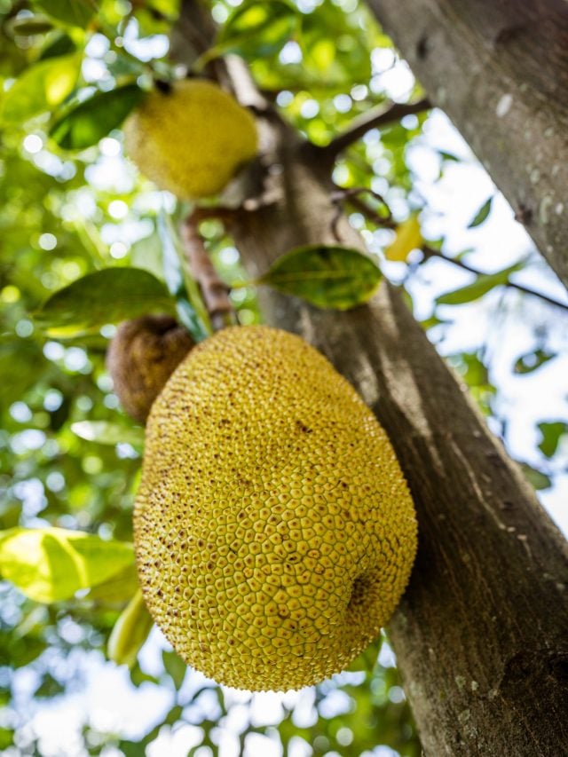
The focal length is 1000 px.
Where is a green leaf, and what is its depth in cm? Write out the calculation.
Position in the image: (103, 301)
Opposite edges: (34, 317), (163, 287)
Span in pixels = sqrt((163 - 34)^2 + (317 - 287)^2) = 132 px
Real span ≈ 13.5 cm
Distance from the camera = focal length * real span / span in pixels = 1000 * 13.5 / 132 = 102.3 cm
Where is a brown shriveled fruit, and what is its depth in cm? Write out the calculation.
Position in the image: (145, 359)
Opposite edges: (124, 409), (165, 315)
Span in pixels = sqrt((165 - 124)^2 + (409 - 315)^2) = 103 px
Real span ≈ 10.9 cm
Distance from the camera = focal length * real span / span in pixels = 1000 * 10.9 / 103 = 105.8 cm
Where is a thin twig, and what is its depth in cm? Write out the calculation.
Position in the image: (207, 276)
Opposite edges: (185, 218), (225, 325)
Span in pixels = sqrt((225 - 185)^2 + (325 - 218)^2) = 114 px
Real span ≈ 12.0 cm
Distance from the camera = focal length * real span / span in pixels = 1000 * 12.0 / 114 = 105.3 cm
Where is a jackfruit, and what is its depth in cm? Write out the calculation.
Position in the image: (270, 515)
Opposite edges: (248, 328), (288, 688)
Span in pixels = sqrt((288 - 248)^2 + (688 - 328)^2) = 362 px
Real span ≈ 28.0 cm
Distance from the camera = focal length * real span / span in pixels = 1000 * 28.0 / 362 = 77.3 cm
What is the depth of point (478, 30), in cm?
88.9
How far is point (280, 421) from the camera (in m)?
0.812
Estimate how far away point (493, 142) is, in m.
0.863
